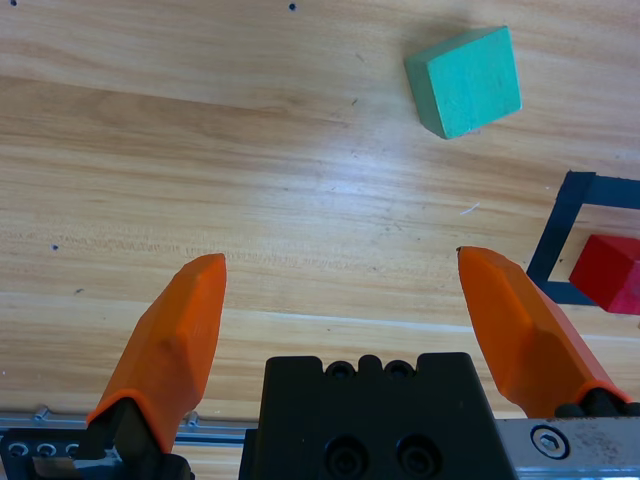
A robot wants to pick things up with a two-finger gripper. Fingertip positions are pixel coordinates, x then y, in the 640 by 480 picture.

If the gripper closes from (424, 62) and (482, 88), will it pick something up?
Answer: No

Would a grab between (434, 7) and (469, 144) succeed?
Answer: Yes

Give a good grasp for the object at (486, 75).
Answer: [[430, 10], [470, 142]]

